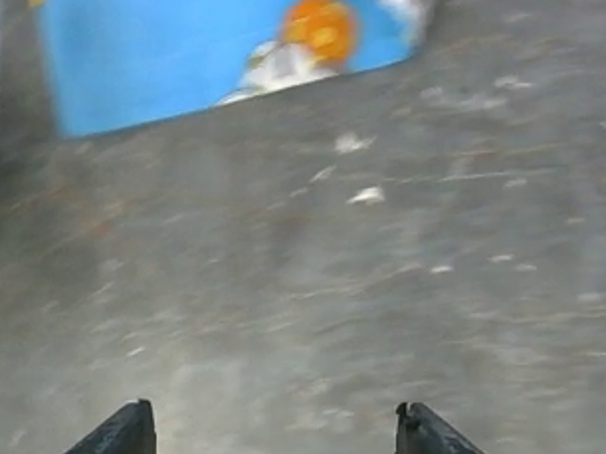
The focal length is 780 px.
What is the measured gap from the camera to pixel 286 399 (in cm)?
36.0

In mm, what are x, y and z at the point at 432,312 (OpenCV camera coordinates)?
(58, 39, 347)

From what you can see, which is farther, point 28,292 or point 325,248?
point 28,292

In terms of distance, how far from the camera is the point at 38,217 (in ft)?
1.254

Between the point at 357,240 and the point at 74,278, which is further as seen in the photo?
the point at 74,278

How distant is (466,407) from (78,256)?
19.9 cm

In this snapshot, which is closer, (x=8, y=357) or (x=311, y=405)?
(x=311, y=405)

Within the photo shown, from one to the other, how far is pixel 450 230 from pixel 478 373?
0.065 metres

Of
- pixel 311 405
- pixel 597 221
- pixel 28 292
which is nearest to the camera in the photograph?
pixel 597 221

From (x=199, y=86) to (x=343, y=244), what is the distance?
0.323 feet

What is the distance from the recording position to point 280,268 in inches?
14.16

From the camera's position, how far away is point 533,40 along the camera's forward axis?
338 mm

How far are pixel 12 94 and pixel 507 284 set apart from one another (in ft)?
0.827

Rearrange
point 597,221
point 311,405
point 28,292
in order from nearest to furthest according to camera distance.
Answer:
point 597,221 → point 311,405 → point 28,292

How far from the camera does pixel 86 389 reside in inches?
14.91

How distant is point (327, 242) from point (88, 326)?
0.127 meters

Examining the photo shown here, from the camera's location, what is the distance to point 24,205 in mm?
384

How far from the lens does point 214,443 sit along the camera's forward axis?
36.6 cm

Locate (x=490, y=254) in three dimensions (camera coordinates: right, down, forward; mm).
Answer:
(82, 13, 342)

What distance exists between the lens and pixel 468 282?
13.53 inches

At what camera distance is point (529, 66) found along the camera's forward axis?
339mm

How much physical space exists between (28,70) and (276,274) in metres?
0.156

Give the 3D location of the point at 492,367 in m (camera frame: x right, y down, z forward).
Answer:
(0.084, 0.063, 0.342)
